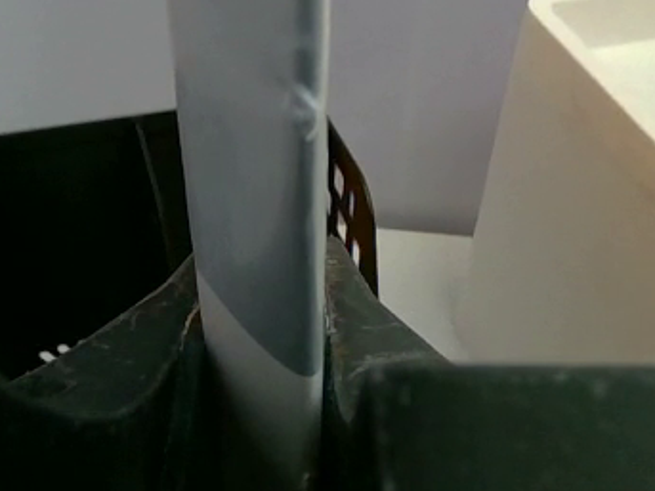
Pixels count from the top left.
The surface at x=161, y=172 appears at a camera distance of 0.355 m.
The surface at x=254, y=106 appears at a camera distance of 0.072 m.
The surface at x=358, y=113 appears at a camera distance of 0.628 m.
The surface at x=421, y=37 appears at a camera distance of 0.579 m.
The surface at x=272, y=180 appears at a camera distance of 0.076 m.
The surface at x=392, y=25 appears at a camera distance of 0.573 m.
